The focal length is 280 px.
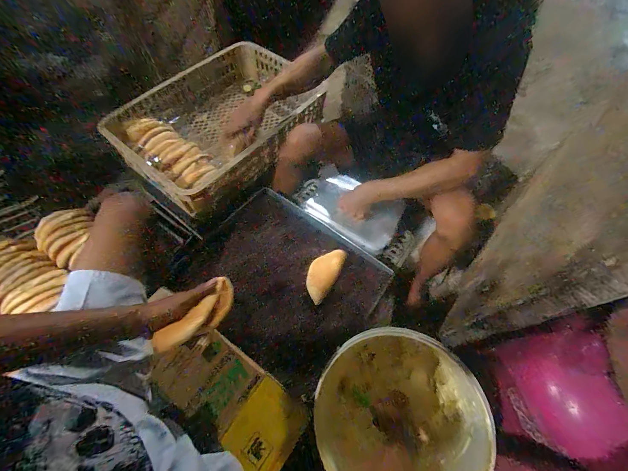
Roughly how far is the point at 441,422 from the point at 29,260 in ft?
3.99

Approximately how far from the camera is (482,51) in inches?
42.31

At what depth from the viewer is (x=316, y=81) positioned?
0.84 metres

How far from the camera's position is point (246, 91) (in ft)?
3.30

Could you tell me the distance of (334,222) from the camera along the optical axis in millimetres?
836

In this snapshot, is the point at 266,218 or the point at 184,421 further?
the point at 266,218

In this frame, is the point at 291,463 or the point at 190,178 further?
the point at 190,178

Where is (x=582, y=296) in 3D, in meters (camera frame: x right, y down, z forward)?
(0.387, 0.088, 0.410)

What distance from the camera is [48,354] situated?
0.41 m

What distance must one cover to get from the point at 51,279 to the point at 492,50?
165.7cm

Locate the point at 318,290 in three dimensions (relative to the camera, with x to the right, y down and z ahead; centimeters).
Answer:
(1.1, 14.1, 72.9)

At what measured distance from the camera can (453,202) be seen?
717 mm

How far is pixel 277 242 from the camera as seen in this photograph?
84.9 cm

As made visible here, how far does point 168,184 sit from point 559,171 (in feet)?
4.74

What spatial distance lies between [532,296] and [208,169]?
826 millimetres

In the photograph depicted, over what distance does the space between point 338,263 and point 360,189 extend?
0.700 feet

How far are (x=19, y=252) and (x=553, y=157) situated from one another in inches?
73.67

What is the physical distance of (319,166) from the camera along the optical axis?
96.2 cm

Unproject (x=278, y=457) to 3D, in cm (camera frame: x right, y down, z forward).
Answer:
(-6.7, 41.8, 53.6)

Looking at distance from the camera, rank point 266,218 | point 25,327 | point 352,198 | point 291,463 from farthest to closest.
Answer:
point 266,218
point 352,198
point 291,463
point 25,327

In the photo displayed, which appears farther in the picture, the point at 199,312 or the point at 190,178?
the point at 190,178

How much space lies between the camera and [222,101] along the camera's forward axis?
0.98m

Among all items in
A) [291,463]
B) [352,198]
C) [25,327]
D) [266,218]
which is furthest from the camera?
[266,218]
